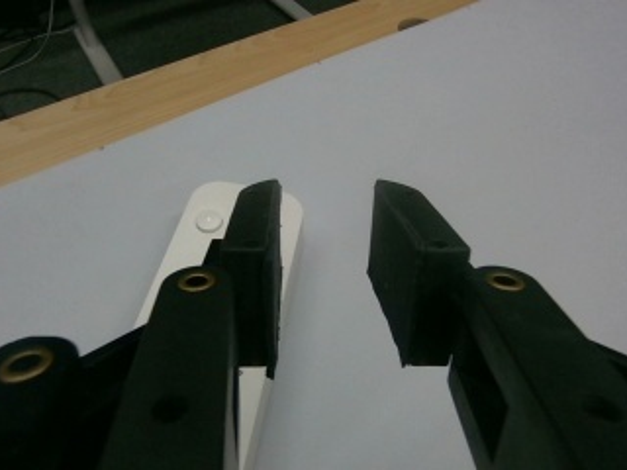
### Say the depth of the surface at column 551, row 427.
It's roughly 51 millimeters from the lens.

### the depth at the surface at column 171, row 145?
That's 317 millimeters.

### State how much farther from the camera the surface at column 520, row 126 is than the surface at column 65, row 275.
by 104 millimeters

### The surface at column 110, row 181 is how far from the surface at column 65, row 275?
The distance is about 77 millimeters.

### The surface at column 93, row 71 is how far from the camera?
1432 millimeters, roughly.

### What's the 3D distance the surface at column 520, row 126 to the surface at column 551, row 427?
Looks like 352 millimeters.

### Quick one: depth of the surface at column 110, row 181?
Estimated at 294 millimeters.

